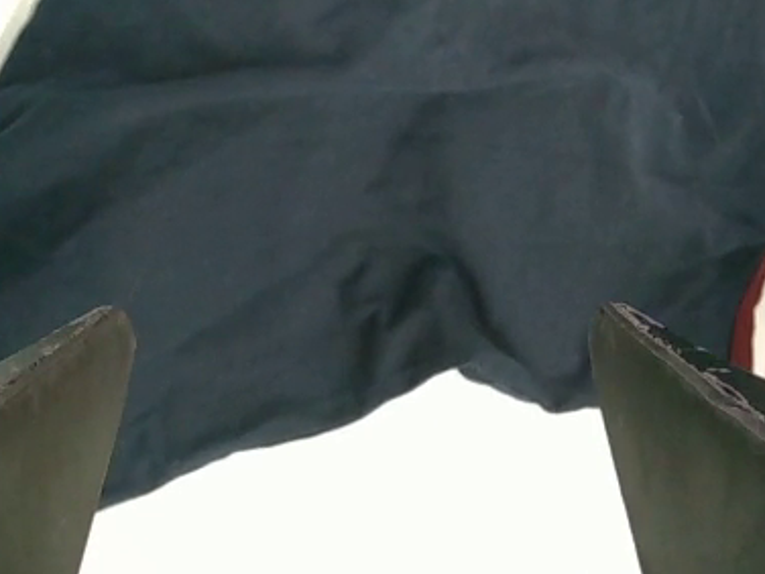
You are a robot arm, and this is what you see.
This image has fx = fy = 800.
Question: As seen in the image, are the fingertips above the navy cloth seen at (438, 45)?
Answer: No.

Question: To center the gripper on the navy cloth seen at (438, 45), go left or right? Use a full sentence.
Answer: From the hand's current position, the navy cloth seen at (438, 45) is to the right.

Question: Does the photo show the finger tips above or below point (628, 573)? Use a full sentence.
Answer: In the photo, the finger tips are above point (628, 573).

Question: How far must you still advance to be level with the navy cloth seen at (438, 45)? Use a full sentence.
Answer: For the fingertips to be even with the navy cloth seen at (438, 45), the arm must advance 18.2 cm.

